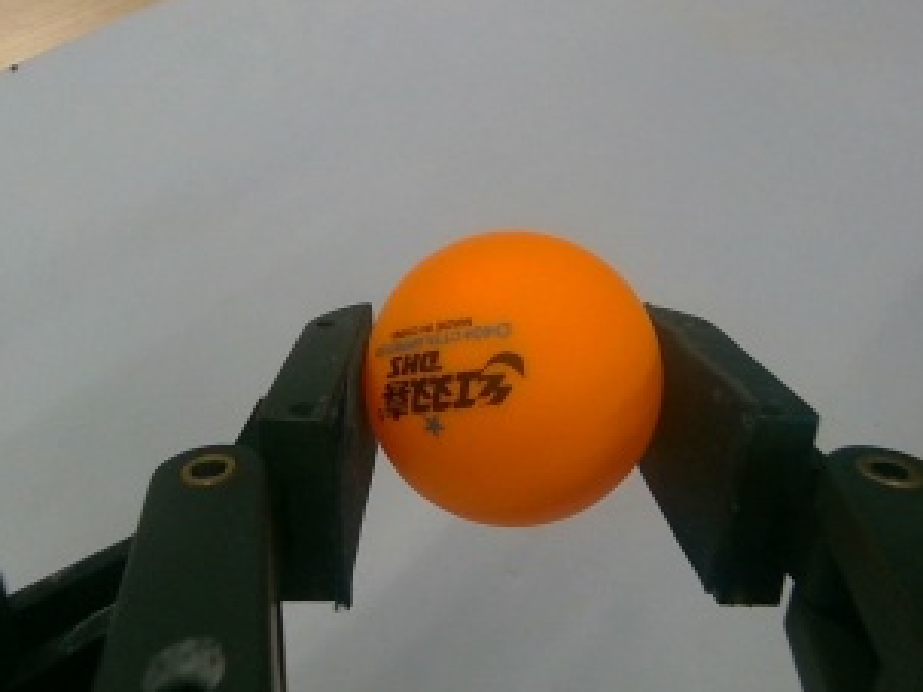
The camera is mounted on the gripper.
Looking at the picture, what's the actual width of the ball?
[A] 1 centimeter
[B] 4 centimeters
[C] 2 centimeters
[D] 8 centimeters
B
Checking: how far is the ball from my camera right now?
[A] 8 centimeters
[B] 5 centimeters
A
